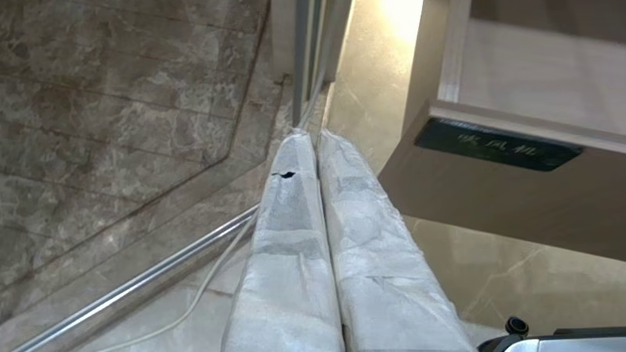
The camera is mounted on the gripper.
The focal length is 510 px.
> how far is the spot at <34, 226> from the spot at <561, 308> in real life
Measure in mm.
~749 millimetres.
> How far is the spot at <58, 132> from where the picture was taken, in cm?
~75.0 centimetres.
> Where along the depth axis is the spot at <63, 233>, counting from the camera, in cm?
~69.5 centimetres.
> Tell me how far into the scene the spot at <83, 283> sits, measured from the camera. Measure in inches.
~26.5 inches.
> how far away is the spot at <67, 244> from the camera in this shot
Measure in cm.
~68.9 centimetres.
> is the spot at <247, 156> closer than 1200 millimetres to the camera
Yes.
